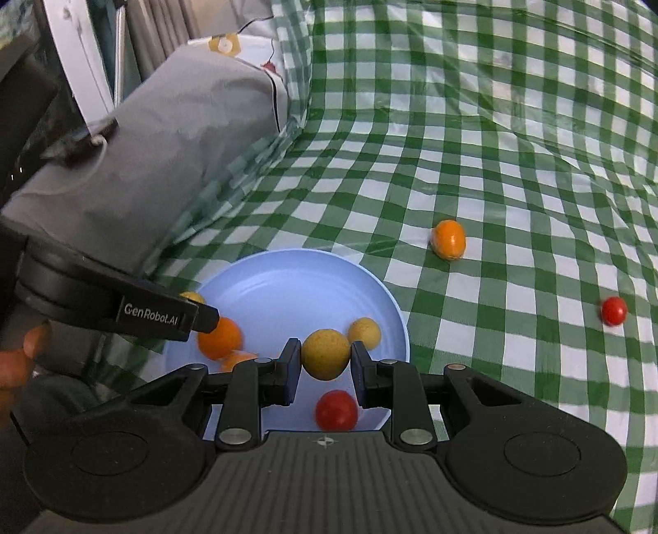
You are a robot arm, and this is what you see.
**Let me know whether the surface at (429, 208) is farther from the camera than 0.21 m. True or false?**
True

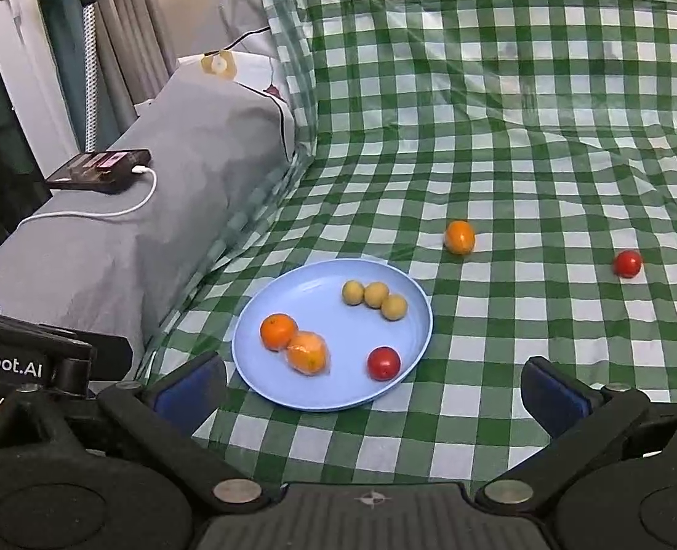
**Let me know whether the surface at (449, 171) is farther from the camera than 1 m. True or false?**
False

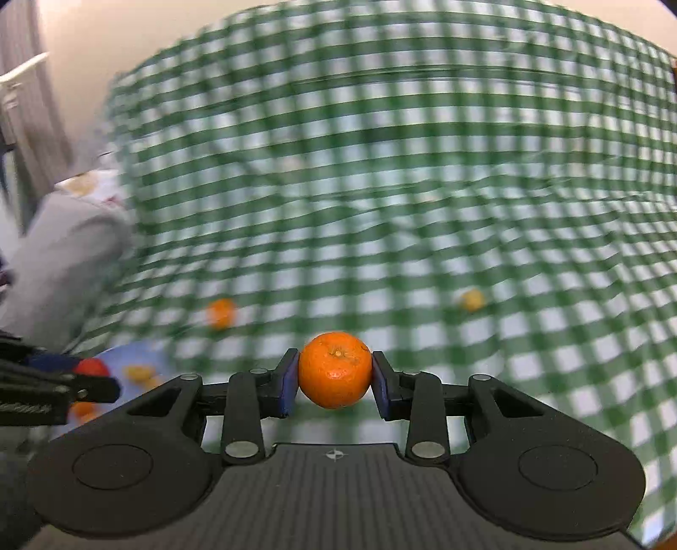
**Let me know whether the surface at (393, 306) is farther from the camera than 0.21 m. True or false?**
True

